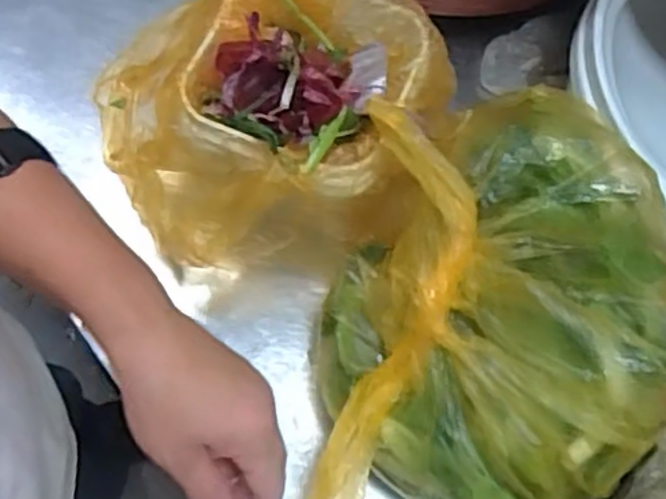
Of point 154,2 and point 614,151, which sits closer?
point 614,151

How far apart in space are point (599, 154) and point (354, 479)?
278 millimetres

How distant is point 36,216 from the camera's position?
414 mm

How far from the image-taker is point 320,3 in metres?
0.681

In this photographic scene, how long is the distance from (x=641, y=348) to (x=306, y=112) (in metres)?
0.294

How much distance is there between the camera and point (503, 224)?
558mm

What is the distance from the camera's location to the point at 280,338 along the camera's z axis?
701 mm

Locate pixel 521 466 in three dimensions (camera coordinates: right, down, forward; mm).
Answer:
(126, 144, 556)

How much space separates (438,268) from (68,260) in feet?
0.811

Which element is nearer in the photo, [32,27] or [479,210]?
[479,210]

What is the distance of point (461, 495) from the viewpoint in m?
0.557

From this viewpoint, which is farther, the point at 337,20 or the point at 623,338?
the point at 337,20

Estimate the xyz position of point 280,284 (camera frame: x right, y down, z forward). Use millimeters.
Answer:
(-47, 30, 715)

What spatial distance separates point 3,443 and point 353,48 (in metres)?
0.392

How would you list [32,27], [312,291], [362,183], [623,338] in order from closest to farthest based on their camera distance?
[623,338] < [362,183] < [312,291] < [32,27]

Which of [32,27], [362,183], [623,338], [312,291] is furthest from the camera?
[32,27]

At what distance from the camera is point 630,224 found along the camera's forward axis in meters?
0.544

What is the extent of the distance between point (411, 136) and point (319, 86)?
107mm

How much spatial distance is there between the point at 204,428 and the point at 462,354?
0.666ft

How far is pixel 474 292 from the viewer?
55.7 cm

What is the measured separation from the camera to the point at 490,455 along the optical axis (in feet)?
1.829

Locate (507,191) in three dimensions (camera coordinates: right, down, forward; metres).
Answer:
(0.122, -0.042, 0.565)

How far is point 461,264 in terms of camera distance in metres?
0.547
